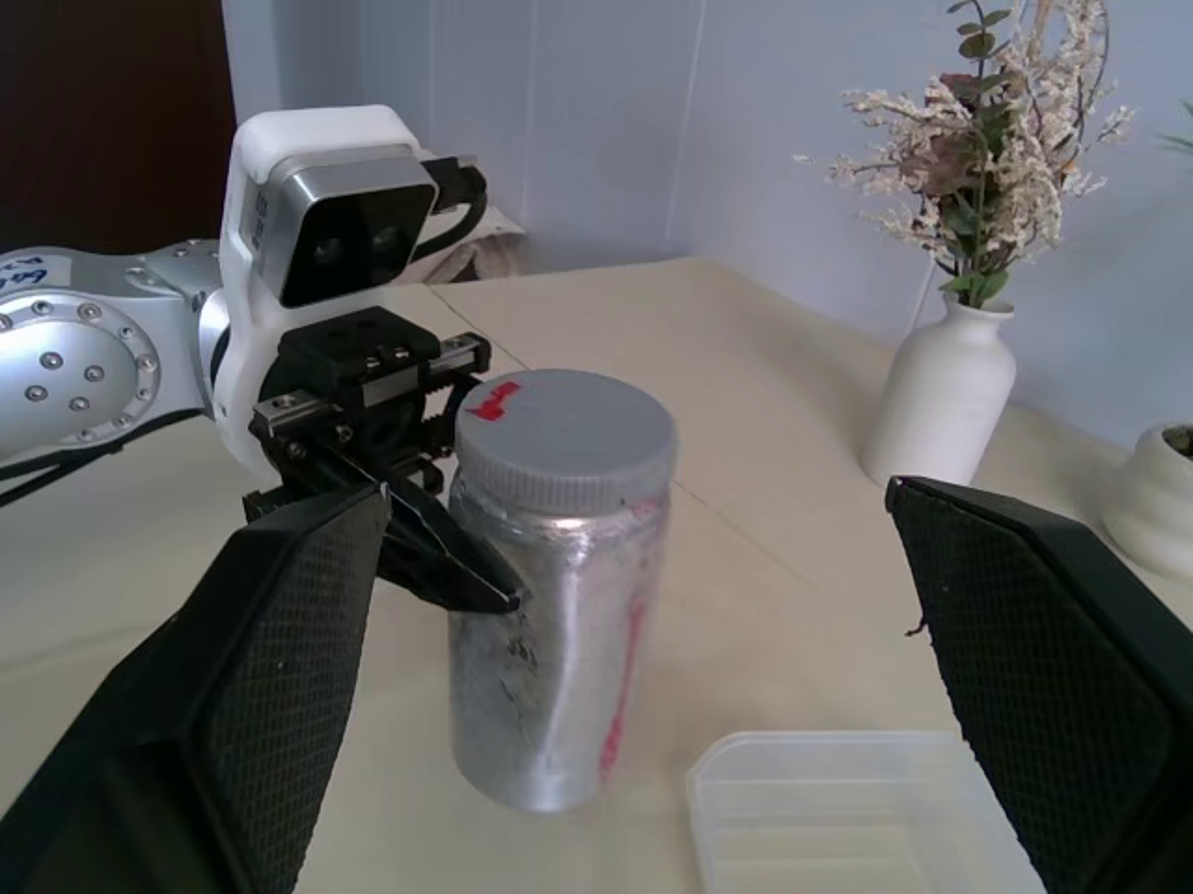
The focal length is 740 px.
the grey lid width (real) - 5.7 centimeters
